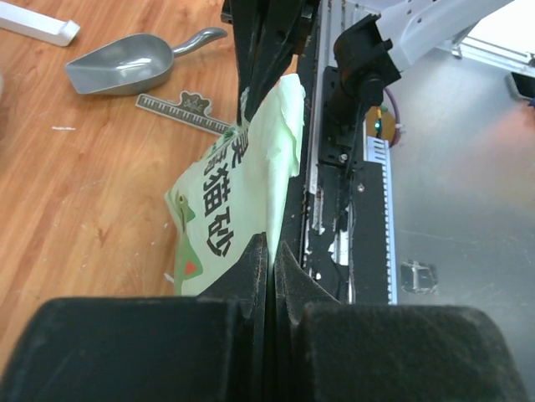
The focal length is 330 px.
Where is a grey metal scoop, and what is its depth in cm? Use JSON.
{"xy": [132, 64], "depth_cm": 46.8}
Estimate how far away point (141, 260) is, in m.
0.372
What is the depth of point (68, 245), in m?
0.360
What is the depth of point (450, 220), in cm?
49.8
